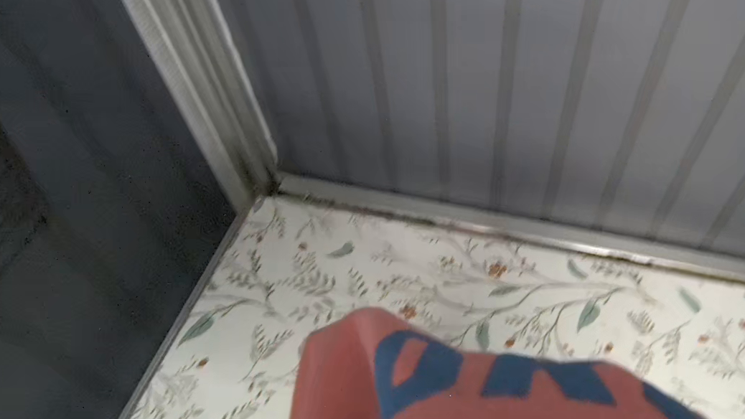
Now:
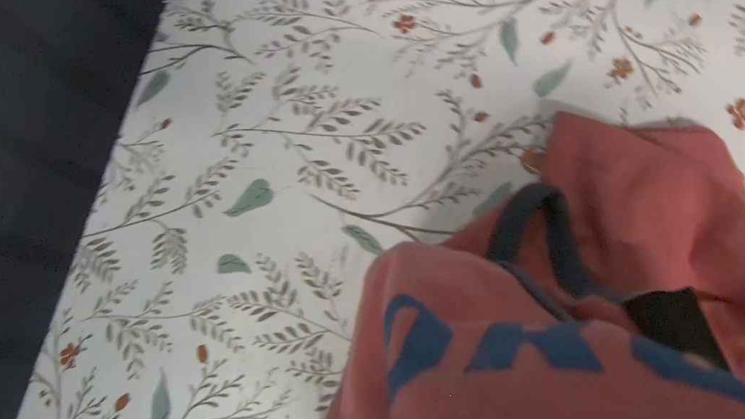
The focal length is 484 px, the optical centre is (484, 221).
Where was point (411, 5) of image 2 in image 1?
[414, 298]
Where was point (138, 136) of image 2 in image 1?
[177, 370]
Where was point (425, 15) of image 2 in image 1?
[424, 308]
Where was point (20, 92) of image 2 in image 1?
[94, 326]
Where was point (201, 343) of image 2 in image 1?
out of view
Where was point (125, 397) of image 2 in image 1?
out of view
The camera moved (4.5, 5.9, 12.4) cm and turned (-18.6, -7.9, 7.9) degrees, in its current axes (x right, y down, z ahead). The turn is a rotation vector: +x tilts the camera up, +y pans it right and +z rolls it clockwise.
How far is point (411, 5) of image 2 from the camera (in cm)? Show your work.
Match in image 1: (414, 298)
Lens distortion: small, but non-square pixels can throw off triangulation
Depth by eye: about 32.2 cm
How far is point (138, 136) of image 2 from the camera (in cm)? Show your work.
Match in image 1: (177, 370)
Lens distortion: small, but non-square pixels can throw off triangulation
Depth by eye: about 32.1 cm
